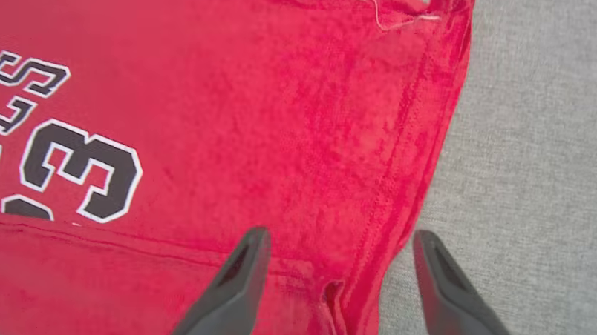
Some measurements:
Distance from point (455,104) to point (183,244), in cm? Approximately 15.7 centimeters.
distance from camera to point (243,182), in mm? Its depth is about 193 millimeters.
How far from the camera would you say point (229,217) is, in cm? I'd estimate 18.9 centimeters.
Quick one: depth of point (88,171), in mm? Looks like 217 millimeters.
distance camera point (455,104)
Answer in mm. About 185 millimeters from the camera.
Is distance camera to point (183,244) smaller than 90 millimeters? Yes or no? No.
